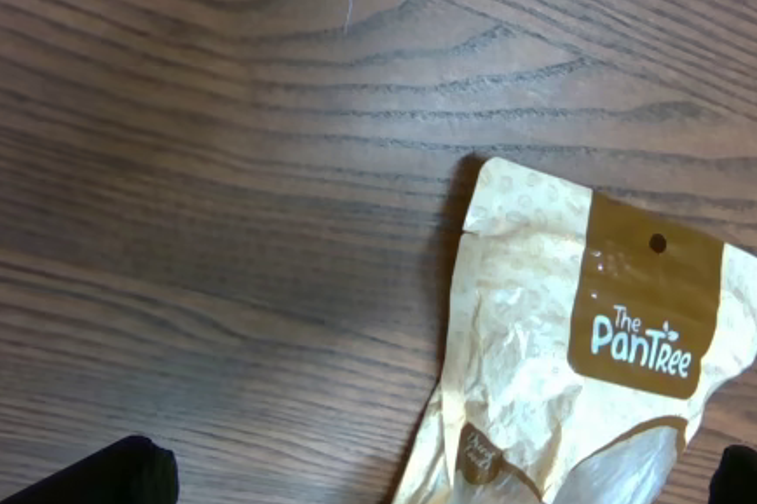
The snack bag at [613, 306] has a depth from the camera of 0.204 m.
Compared with the jaws, the snack bag at [613, 306] is off to the right.
